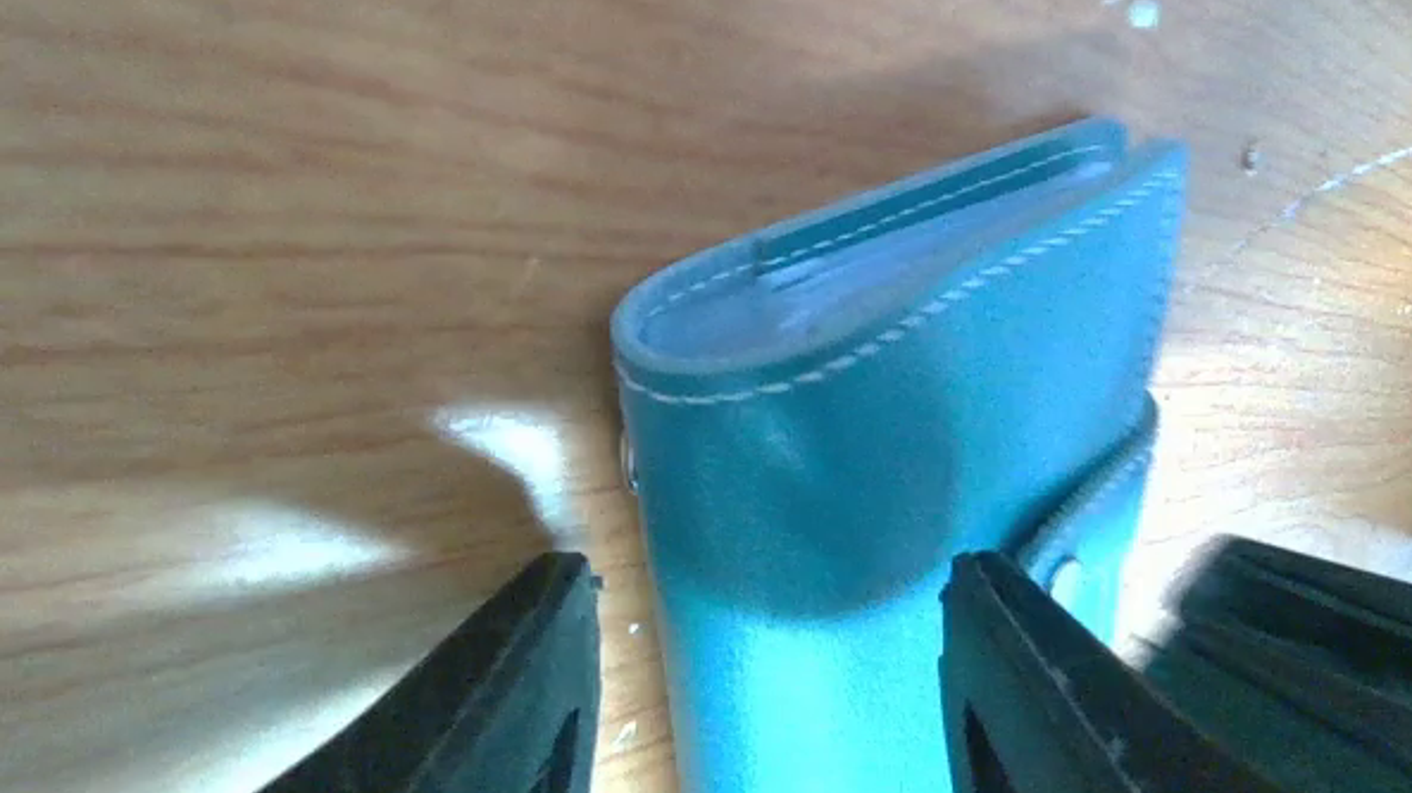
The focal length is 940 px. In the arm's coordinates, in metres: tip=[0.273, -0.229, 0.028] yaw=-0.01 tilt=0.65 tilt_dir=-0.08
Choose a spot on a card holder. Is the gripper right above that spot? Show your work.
Card holder: pixel (917, 434)
Going straight down, the gripper lands at: (767, 610)
Offset right in the picture ~ 0.015 m
Offset up in the picture ~ 0.019 m
Picture right, in the arm's axes = (cos(yaw), sin(yaw)) = (cos(-0.01), sin(-0.01)) = (1.000, -0.010)
Picture up, in the arm's axes = (-sin(yaw), cos(yaw)) = (0.010, 1.000)
Move = offset right * picture right + offset up * picture up = 0.015 * (1.000, -0.010) + 0.019 * (0.010, 1.000) = (0.015, 0.019) m
Goal = tip + move = (0.273, -0.229) + (0.015, 0.019) = (0.288, -0.210) m
Distance to move = sqrt(0.015**2 + 0.019**2) = 0.024 m
Lined up (within 0.02 m)? 0.024 >= 0.02, so no
